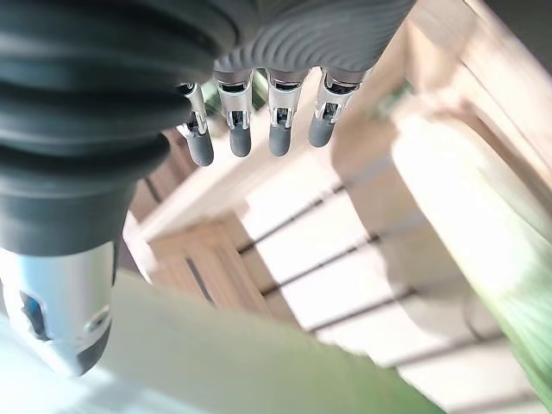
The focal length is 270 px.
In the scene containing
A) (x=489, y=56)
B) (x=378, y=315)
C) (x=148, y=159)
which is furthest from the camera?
(x=378, y=315)

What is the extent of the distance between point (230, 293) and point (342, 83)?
41.1 cm

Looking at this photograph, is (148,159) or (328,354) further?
(328,354)

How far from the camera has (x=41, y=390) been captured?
5.40 inches

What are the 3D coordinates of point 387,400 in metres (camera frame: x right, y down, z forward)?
(0.079, 0.115, 0.176)

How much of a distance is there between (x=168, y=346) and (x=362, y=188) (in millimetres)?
351

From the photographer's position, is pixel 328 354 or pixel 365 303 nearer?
pixel 328 354

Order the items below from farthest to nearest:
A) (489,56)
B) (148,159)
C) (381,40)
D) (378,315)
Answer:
(378,315), (489,56), (381,40), (148,159)

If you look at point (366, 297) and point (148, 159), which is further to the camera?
point (366, 297)

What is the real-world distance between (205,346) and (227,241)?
35.9 centimetres

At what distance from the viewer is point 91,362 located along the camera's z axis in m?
0.078

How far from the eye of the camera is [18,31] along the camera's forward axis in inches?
1.38

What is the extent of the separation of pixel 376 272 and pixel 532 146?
0.240 m

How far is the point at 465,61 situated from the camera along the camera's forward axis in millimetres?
225

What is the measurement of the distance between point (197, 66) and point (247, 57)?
0.085 feet

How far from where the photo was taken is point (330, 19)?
0.068m

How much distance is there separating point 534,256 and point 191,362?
30.6 centimetres

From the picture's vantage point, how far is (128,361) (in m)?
0.127

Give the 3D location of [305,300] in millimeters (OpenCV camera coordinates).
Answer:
(73, 138, 468)

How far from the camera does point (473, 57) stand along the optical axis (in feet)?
0.718

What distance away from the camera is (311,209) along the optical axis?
44.7 cm

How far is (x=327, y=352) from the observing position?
182mm

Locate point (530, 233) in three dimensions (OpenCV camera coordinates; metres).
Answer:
(0.244, 0.012, 0.251)
